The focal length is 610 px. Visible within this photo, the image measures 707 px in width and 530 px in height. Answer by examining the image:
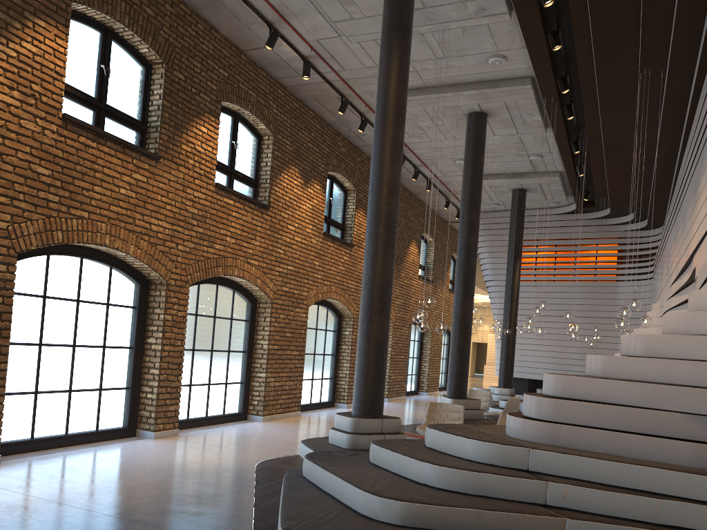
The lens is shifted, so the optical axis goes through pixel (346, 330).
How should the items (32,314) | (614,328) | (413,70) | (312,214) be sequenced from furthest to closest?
1. (614,328)
2. (312,214)
3. (413,70)
4. (32,314)

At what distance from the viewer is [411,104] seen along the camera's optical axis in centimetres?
1114

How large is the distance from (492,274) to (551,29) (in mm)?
11642

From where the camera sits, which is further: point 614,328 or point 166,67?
point 614,328

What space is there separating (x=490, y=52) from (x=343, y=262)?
19.1 ft

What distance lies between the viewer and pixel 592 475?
412 cm

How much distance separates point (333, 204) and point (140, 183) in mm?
6471

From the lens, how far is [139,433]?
28.3 feet

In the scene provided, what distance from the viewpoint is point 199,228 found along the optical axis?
9.14 meters

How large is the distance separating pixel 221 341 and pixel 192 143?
131 inches

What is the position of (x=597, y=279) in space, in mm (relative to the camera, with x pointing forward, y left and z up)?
(17713, -7308, 1485)

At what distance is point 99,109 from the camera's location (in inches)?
301

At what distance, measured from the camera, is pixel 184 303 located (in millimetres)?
8947

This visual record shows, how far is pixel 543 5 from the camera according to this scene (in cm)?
721

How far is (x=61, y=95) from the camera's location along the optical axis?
6.82m

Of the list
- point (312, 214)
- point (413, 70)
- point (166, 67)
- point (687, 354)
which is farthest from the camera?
point (312, 214)

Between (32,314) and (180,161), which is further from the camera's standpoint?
(180,161)

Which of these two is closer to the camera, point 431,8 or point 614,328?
point 431,8

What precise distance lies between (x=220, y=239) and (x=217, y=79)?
2431mm

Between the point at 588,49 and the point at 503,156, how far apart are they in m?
5.52

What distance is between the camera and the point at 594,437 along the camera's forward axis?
438 cm

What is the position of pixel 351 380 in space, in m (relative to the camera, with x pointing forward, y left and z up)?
(14.73, -0.11, -1.20)

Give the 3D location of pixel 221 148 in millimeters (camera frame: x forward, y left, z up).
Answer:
(9997, 2044, 2992)
